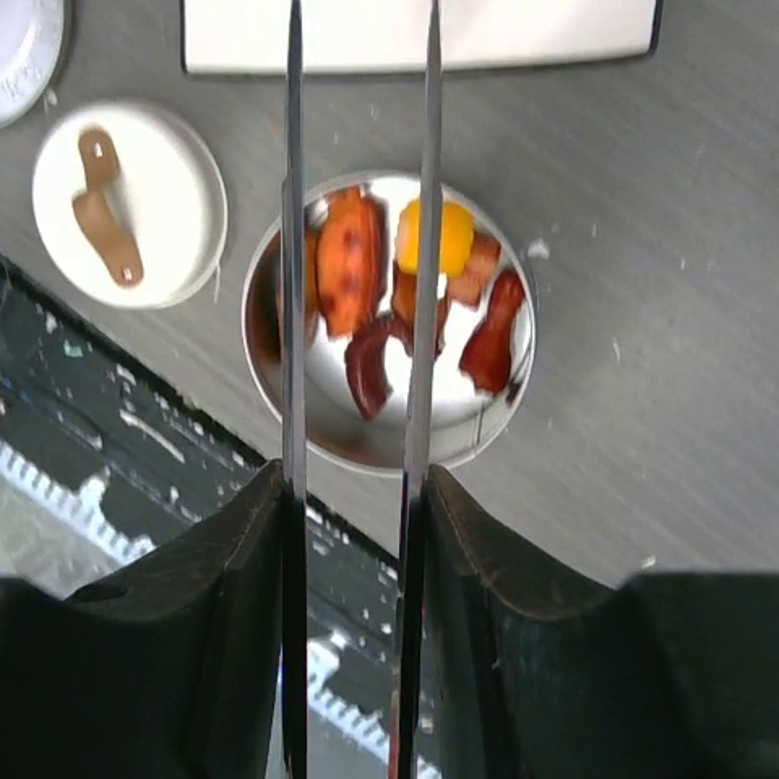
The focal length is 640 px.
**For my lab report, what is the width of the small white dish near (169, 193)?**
4.2 inches.

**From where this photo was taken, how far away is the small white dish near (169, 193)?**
12.9 inches.

